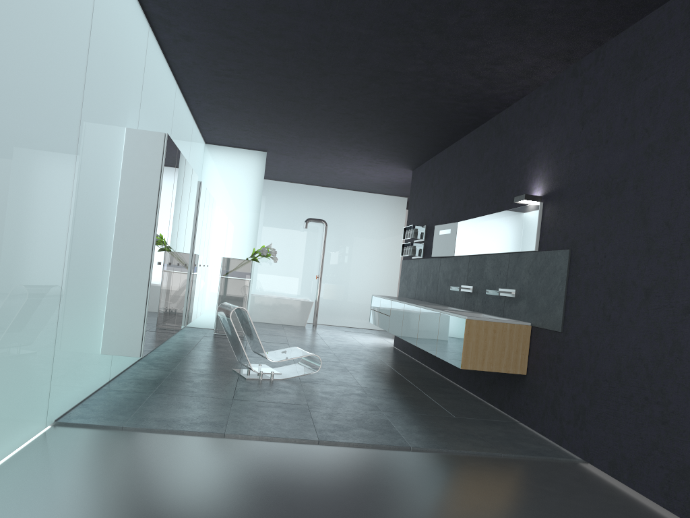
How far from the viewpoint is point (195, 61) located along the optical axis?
24.1 feet

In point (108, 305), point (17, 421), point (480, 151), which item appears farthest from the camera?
point (480, 151)

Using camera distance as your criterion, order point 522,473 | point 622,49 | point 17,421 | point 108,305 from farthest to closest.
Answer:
point 108,305
point 622,49
point 522,473
point 17,421

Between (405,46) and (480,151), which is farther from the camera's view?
(480,151)

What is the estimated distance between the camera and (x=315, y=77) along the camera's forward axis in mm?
7420

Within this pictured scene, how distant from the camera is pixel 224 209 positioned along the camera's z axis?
12.3 m

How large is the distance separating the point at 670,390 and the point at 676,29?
2.72m

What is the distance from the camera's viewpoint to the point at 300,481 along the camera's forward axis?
3957 mm

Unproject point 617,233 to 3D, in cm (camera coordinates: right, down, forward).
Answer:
(230, -33, 504)

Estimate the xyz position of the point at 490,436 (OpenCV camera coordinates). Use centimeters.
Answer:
(140, 157, 572)

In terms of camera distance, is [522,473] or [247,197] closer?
[522,473]

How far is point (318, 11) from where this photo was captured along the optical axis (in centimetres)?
557

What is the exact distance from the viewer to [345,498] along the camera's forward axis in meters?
3.75

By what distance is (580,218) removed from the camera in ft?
18.6

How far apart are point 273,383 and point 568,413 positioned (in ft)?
11.0

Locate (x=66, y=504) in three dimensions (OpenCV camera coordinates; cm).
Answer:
(-149, 125, 320)

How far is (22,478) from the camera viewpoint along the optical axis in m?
3.50

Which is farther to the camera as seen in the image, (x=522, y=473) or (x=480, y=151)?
(x=480, y=151)

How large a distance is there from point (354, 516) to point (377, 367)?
5.94 metres

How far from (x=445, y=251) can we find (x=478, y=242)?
140 centimetres

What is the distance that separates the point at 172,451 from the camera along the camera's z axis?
4281 mm

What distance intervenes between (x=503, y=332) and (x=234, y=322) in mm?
6455

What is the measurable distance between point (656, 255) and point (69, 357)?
4.66 metres
